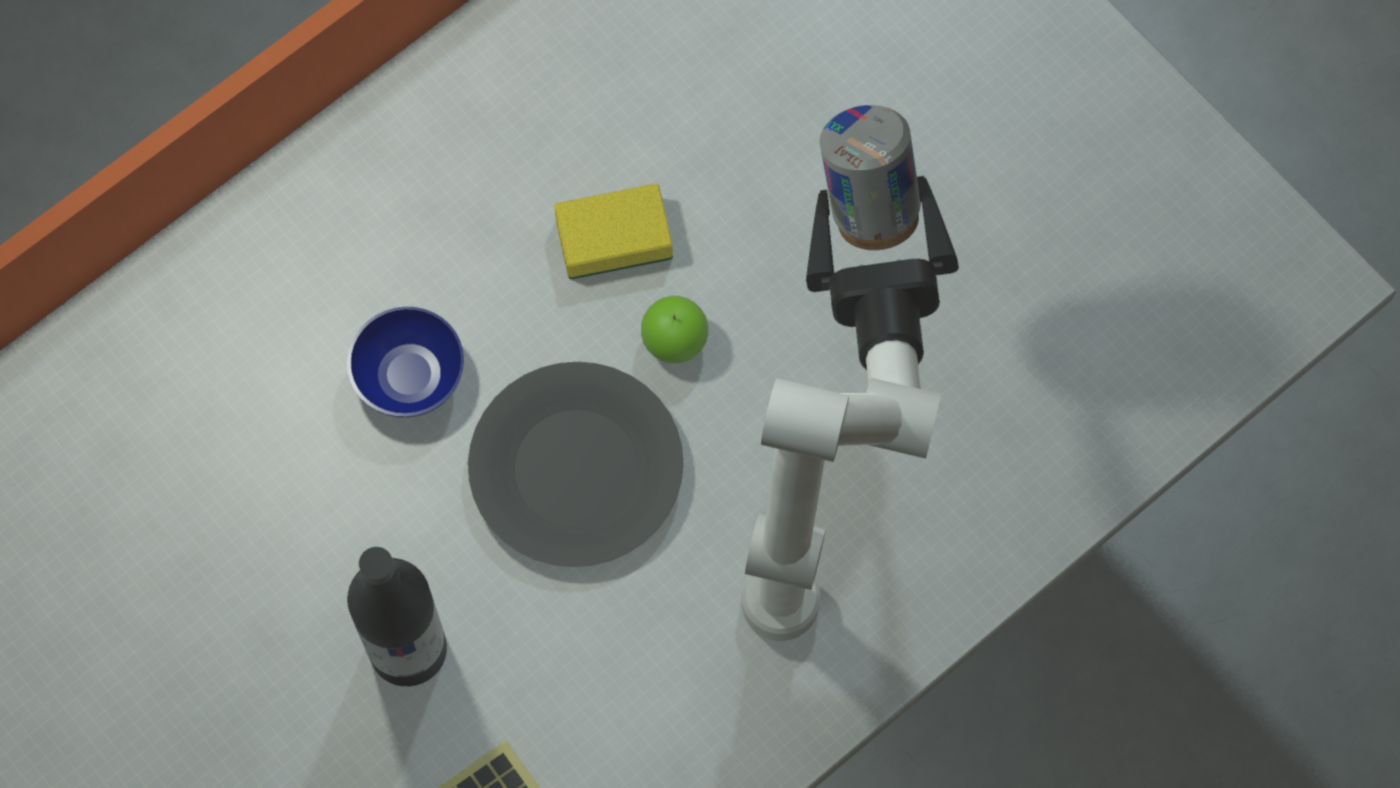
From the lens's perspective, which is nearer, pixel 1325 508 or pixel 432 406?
pixel 432 406

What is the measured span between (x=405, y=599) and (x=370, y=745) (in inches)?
9.58

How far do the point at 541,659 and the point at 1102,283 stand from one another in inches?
26.80

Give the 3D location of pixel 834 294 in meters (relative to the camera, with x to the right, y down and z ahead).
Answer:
(0.119, -0.088, 2.642)

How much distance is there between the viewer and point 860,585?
289.6 cm

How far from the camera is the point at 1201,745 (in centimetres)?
350.4

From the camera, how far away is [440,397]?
294.3 cm

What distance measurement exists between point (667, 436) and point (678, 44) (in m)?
0.434

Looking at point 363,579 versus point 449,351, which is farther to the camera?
point 449,351

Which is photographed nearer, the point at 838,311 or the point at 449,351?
the point at 838,311

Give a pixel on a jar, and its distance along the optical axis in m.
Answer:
(871,176), 2.692 m

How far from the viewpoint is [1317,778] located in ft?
11.455

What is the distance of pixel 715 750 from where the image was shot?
2.843 metres

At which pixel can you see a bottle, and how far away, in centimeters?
(396, 619), 267.0 centimeters

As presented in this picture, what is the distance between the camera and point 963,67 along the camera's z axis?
307.8 centimetres

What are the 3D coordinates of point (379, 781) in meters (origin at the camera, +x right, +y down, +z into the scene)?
(-0.305, 0.369, 2.833)

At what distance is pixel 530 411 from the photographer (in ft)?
9.664

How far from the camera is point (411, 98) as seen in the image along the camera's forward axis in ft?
10.061

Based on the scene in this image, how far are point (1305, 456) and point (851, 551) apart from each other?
3.047 feet
